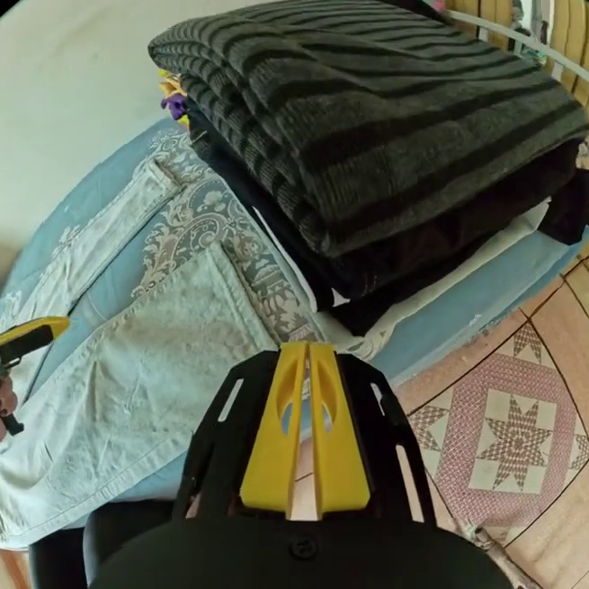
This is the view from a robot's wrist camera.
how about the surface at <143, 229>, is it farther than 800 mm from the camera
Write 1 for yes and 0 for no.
0
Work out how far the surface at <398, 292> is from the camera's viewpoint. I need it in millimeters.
212
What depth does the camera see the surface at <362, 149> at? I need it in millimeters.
78
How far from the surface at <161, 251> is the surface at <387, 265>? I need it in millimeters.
350
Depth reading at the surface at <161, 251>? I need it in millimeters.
378
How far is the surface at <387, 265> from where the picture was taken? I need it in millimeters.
162
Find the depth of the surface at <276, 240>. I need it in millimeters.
237
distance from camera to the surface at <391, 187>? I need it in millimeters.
89
